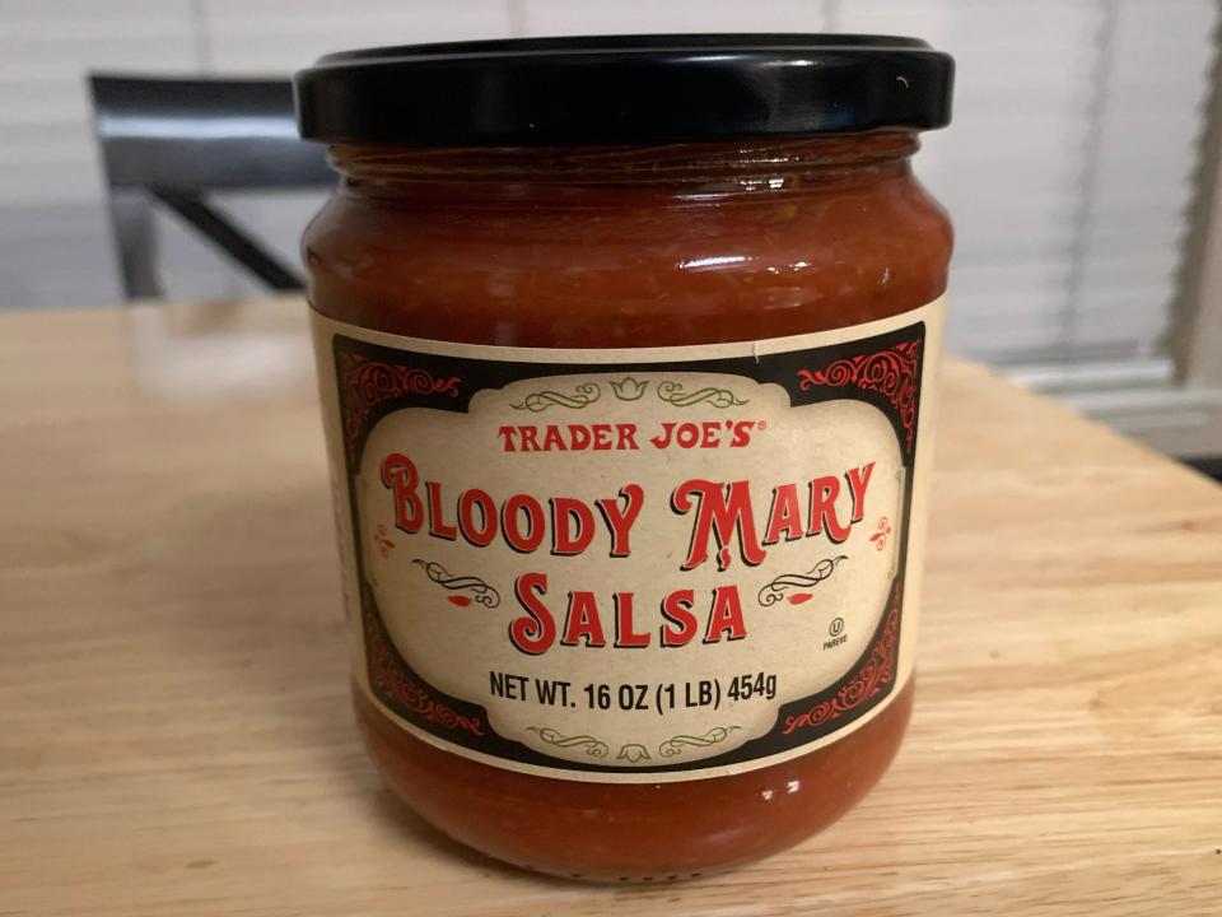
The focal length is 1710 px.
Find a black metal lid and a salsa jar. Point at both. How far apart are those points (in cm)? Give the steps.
Black metal lid: at (625, 91), depth ~ 21.5 cm
Salsa jar: at (633, 431), depth ~ 22.9 cm
Difference in the image plane ~ 4.2 cm
Depth difference = 22.9 - 21.5 = 1.4 cm
Straight-line distance = sqrt(difference in the image plane**2 + depth difference**2) = sqrt(4.2**2 + 1.4**2) = 4.4 cm
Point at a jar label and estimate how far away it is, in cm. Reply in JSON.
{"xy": [634, 544], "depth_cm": 23.5}
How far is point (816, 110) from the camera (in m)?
0.222
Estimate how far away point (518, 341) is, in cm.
22.8
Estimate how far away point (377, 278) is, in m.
0.237
